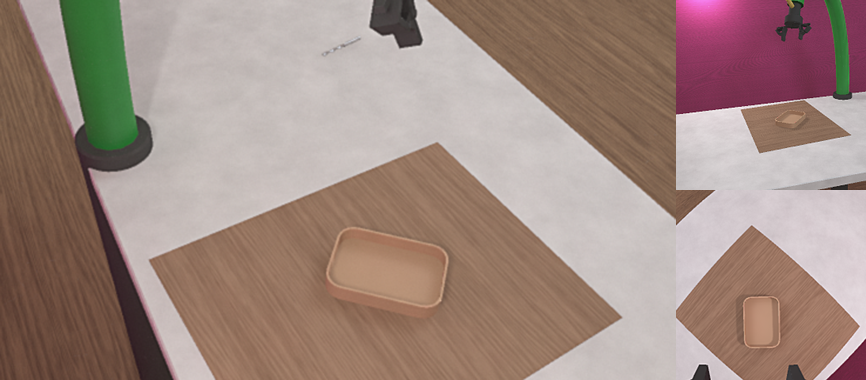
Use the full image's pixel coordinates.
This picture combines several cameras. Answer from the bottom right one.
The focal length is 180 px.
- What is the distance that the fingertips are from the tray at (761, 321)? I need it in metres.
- 0.302 m
